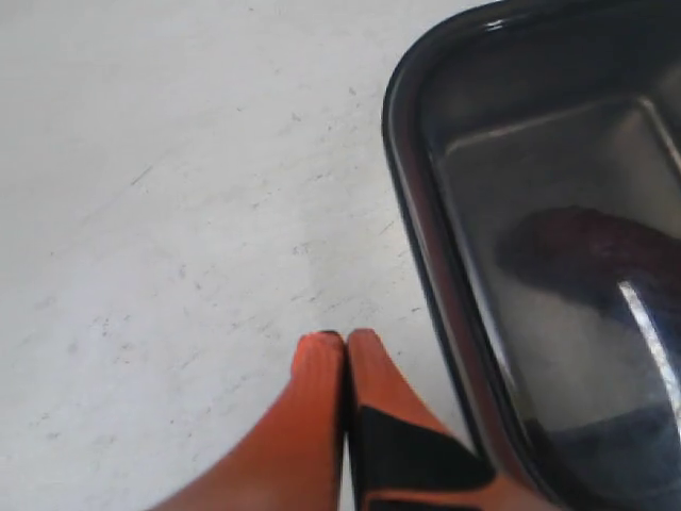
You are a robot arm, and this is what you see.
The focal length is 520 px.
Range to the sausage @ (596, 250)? ~8.1 inches
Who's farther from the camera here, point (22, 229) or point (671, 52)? point (22, 229)
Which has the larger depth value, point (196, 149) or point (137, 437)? point (196, 149)
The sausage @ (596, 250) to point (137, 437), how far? ~7.4 inches
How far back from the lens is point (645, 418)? ~7.3 inches
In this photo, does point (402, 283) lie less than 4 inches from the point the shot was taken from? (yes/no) no
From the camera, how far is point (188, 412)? ~7.7 inches
